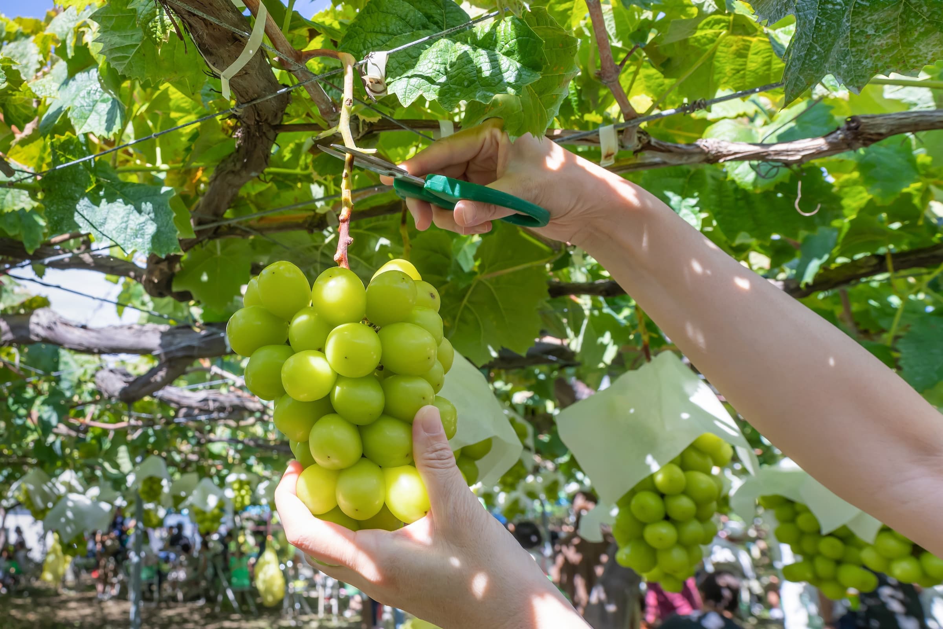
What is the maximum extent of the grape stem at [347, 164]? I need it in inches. Around 5.0 inches, longest side.
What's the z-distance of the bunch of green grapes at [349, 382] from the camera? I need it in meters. The camera is 0.497 meters from the bunch of green grapes at [349, 382].
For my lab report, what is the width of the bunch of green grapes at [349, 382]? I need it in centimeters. I'd put it at 12.1 centimeters.
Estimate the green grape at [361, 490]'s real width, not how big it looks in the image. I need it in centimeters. It measures about 2.9 centimeters.
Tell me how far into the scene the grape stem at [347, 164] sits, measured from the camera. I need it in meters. About 0.502 meters.
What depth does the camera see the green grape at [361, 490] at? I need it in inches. 19.3 inches or so.
